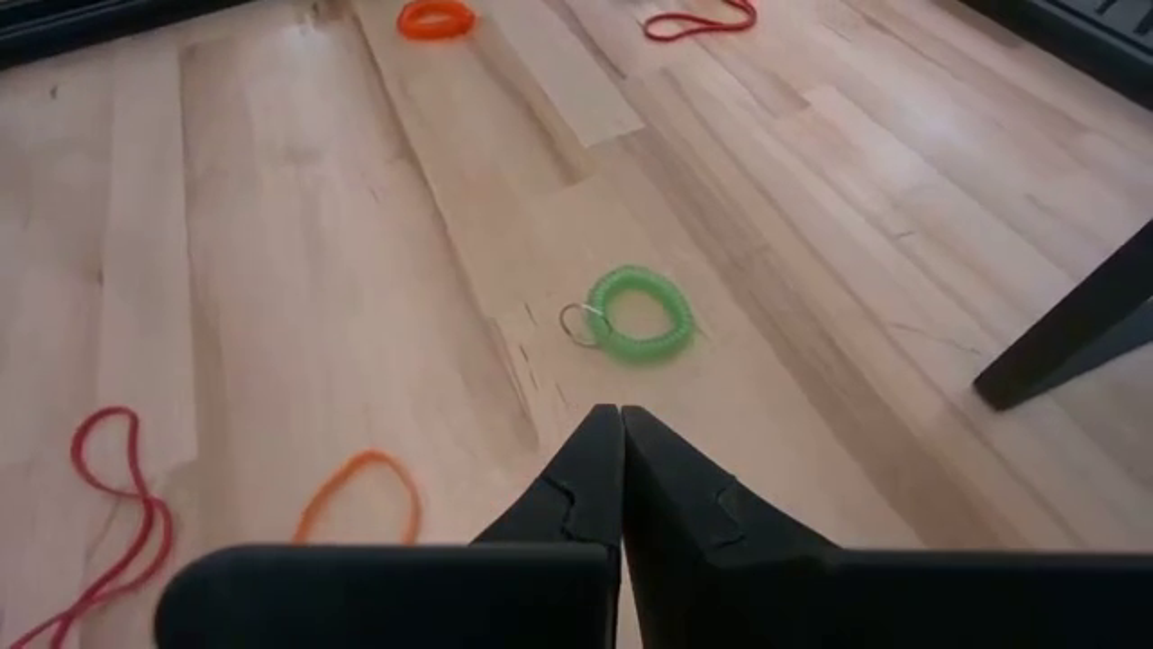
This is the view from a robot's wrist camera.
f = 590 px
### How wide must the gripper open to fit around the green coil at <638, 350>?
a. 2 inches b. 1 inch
a

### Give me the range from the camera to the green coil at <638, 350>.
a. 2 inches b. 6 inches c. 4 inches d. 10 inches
d

